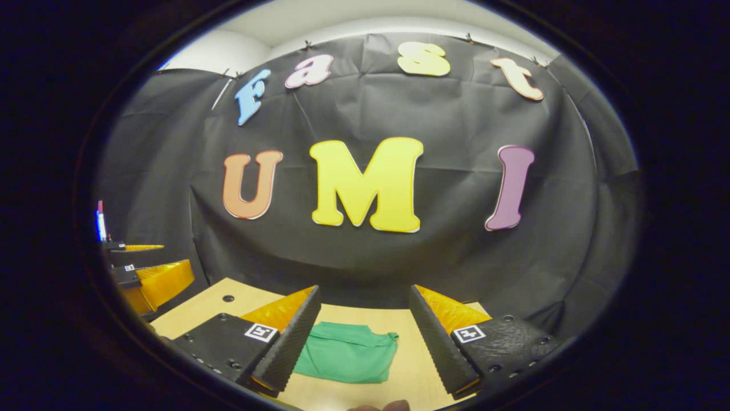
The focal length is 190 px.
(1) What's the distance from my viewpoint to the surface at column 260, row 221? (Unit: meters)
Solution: Around 0.608 m.
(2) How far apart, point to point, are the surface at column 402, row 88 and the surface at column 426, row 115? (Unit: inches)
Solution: Roughly 5.9 in in a straight line.
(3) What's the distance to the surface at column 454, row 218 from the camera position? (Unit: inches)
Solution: It's about 19.7 in away.
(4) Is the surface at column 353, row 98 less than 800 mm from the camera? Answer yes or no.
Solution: yes
